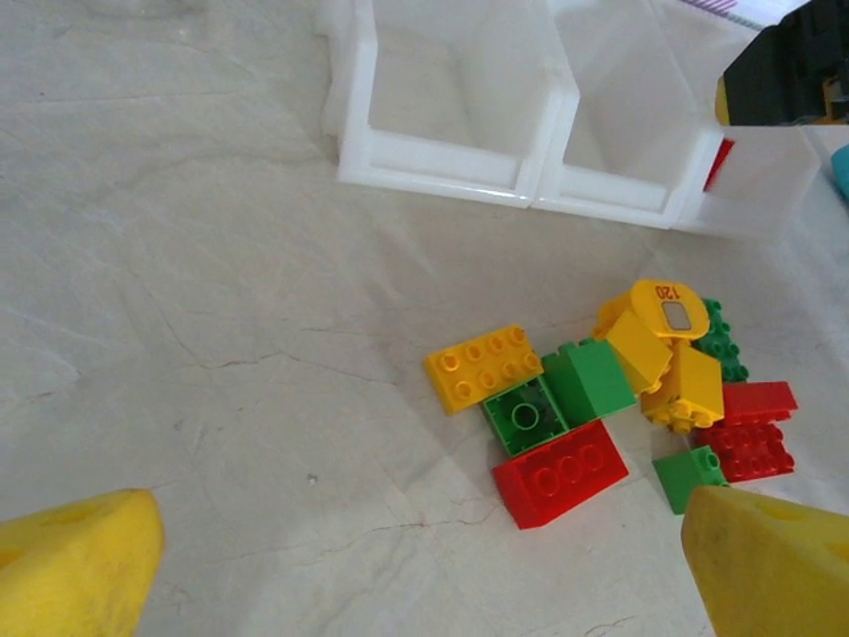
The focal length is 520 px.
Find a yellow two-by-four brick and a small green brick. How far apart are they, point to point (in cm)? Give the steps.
Yellow two-by-four brick: at (479, 368), depth ≈ 27.2 cm
Small green brick: at (691, 470), depth ≈ 28.3 cm
Gap in the image plane ≈ 13.1 cm
Depth gap = 28.3 - 27.2 = 1.1 cm
Straight-line distance = √(gap in the image plane² + depth gap²) = √(13.1² + 1.1²) = 13.1 cm
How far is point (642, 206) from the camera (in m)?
0.350
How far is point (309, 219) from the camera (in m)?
0.285
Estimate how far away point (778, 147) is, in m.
0.408
